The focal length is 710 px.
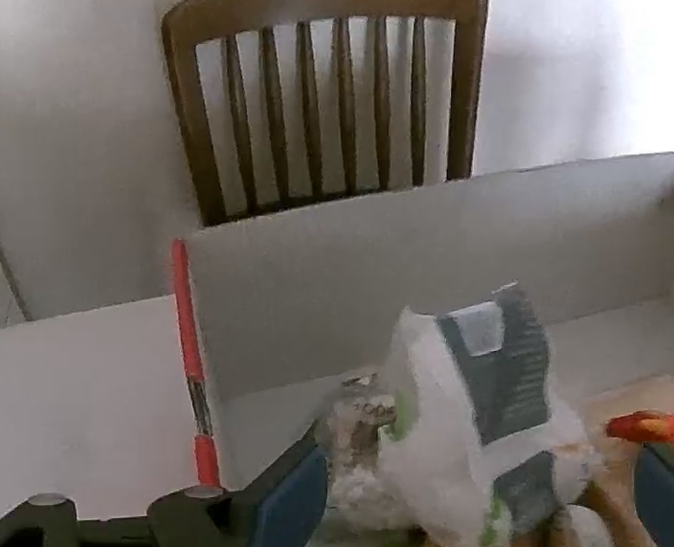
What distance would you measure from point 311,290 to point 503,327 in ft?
0.393

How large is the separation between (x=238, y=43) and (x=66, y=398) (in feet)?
2.371

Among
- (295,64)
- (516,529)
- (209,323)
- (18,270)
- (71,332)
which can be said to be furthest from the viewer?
(18,270)

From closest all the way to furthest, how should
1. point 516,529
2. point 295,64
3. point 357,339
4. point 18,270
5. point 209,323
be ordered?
point 516,529 < point 209,323 < point 357,339 < point 295,64 < point 18,270

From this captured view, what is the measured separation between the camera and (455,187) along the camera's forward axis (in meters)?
0.333

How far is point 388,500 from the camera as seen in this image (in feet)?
0.854

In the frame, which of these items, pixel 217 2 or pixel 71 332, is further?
pixel 217 2

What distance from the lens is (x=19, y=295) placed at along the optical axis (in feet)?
3.816

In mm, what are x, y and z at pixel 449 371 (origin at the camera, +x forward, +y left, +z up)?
(215, -34, -30)

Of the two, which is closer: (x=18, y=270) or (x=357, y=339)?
(x=357, y=339)

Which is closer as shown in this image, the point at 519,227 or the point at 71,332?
the point at 519,227

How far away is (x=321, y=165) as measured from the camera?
1.120m

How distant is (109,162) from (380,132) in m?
0.425

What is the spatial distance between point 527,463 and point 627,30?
3.543ft

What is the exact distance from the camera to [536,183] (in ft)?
1.117

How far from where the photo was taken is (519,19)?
107.2cm

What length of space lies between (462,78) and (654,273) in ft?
2.201

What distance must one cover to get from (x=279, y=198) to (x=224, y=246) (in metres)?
0.823

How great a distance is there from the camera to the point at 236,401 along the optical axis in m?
0.379

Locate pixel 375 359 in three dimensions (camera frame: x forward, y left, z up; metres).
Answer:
(0.388, -0.021, -0.046)

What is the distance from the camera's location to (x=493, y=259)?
1.194 feet

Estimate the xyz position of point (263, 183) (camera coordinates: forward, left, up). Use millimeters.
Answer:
(1125, 117, 141)

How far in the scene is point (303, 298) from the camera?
0.351m
